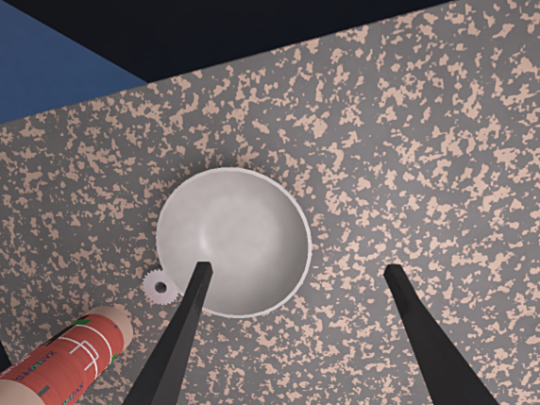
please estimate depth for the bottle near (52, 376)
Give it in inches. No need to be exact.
8 inches
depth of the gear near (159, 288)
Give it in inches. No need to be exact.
10 inches
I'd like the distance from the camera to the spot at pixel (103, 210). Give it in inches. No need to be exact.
10 inches
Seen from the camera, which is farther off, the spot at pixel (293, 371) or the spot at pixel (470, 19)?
The spot at pixel (293, 371)
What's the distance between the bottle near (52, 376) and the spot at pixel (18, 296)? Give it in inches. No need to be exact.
6 inches
